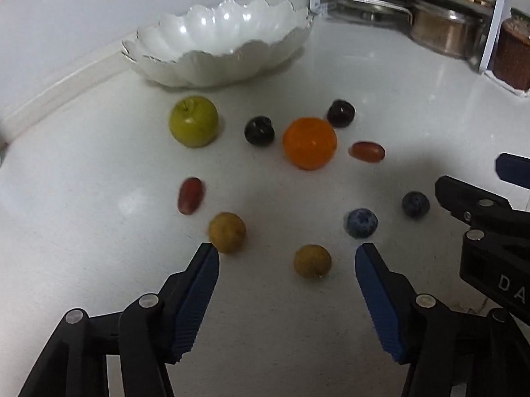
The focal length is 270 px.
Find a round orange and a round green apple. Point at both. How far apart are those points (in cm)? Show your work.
Round orange: at (310, 139), depth ≈ 21.5 cm
Round green apple: at (194, 116), depth ≈ 22.9 cm
Gap across the image ≈ 10.3 cm
Depth gap = 22.9 − 21.5 = 1.4 cm
Total distance = √(gap across the image² + depth gap²) = √(10.3² + 1.4²) = 10.4 cm
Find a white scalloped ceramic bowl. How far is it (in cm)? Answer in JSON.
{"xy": [228, 42], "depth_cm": 43.2}
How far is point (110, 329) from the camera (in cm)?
6.1
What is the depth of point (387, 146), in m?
0.25
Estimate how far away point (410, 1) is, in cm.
41.5
